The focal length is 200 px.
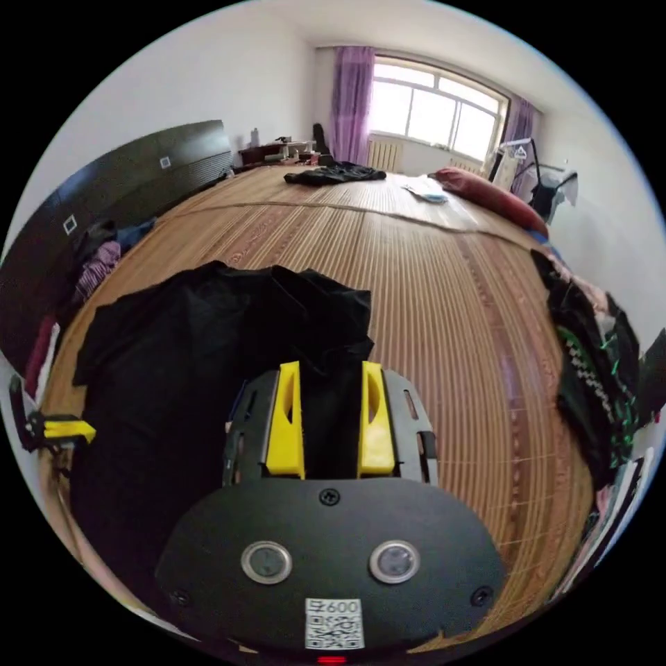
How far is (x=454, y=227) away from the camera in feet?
1.86

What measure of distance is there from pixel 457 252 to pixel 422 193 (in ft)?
1.89

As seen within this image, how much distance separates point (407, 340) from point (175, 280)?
0.53 m

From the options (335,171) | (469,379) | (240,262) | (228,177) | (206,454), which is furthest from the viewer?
(228,177)

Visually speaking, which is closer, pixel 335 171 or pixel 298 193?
pixel 298 193

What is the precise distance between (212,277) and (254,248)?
0.471 feet

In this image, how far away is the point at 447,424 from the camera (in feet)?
0.77

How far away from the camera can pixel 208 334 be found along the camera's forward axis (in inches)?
11.76

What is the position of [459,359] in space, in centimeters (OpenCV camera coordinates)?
(21.2, 3.1, 29.1)

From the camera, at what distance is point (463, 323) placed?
33.4cm

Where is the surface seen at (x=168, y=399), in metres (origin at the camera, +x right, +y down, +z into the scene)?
(-0.260, 0.092, 0.236)

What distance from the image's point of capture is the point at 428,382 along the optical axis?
0.886 ft

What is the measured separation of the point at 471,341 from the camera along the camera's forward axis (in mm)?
311

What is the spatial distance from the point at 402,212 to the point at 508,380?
657 millimetres

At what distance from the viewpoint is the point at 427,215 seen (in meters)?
0.62

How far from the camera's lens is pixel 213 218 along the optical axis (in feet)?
1.99

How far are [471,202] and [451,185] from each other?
18.3cm

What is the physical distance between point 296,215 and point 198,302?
0.44 m

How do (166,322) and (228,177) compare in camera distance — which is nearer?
(166,322)

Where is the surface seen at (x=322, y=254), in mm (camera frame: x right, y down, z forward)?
(-25, -206, 440)

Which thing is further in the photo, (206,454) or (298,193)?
(298,193)

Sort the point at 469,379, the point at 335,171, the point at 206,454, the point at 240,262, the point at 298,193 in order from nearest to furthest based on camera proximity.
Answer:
the point at 206,454, the point at 469,379, the point at 240,262, the point at 298,193, the point at 335,171

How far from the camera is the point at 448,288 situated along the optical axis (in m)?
0.39
